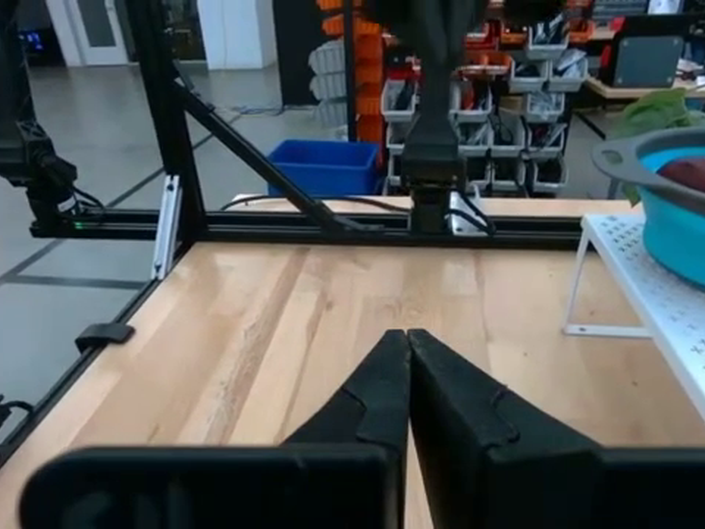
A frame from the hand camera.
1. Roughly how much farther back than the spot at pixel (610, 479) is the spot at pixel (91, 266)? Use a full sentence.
The offset in depth of the spot at pixel (91, 266) relative to the spot at pixel (610, 479) is 2402 mm.
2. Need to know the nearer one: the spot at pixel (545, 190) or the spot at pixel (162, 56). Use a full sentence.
Of the spot at pixel (545, 190) and the spot at pixel (162, 56), the one in front from the camera's view is the spot at pixel (162, 56).
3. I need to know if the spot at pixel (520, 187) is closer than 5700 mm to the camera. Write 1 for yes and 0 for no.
1
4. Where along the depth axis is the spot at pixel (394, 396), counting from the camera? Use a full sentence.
The spot at pixel (394, 396) sits 72 mm from the camera.
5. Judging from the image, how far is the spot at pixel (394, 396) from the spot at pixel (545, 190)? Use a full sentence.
The direct distance between the spot at pixel (394, 396) and the spot at pixel (545, 190) works out to 2418 mm.
